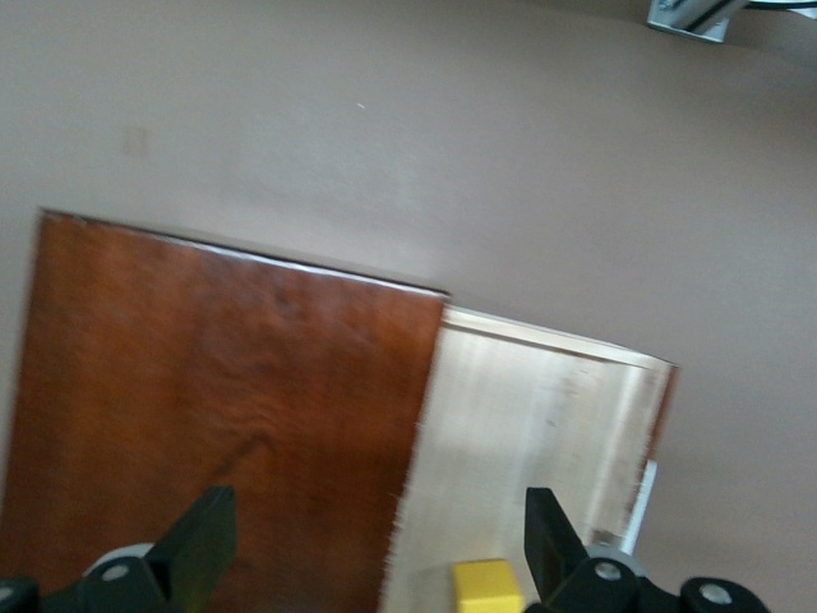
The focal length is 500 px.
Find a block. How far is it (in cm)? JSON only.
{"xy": [488, 585], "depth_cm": 40.7}
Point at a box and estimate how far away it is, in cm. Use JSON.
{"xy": [203, 409], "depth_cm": 31.5}
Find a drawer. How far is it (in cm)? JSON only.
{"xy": [536, 422], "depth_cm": 42.5}
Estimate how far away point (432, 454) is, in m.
0.419
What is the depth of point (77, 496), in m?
0.317
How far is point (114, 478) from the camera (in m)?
0.317
